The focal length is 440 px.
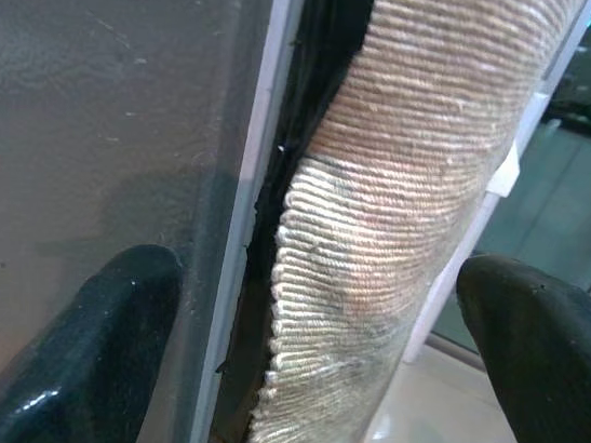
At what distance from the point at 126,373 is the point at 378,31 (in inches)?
2.70

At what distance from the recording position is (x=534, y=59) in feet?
0.259

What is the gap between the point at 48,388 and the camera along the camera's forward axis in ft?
0.181

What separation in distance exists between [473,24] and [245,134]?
45 mm

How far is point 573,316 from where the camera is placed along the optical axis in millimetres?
68

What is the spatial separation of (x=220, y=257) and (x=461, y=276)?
0.190 feet

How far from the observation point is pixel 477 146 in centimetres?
8.5

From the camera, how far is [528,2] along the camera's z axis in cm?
7.1

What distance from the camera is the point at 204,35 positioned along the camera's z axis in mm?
86

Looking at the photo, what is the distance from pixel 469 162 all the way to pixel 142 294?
0.220 feet

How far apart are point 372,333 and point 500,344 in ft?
0.090

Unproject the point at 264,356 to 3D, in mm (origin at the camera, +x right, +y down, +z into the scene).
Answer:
(-7, 30, 96)

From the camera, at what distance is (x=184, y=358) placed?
117 mm

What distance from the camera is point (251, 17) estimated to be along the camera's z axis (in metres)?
0.081

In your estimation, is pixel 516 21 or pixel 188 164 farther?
pixel 188 164

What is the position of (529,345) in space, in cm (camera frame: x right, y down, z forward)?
(4.0, 2.1, 7.6)

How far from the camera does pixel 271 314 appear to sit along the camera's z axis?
91mm

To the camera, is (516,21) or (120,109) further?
(120,109)

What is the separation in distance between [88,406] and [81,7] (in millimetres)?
79

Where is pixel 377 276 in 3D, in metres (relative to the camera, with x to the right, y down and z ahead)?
(0.017, 0.012, 0.093)
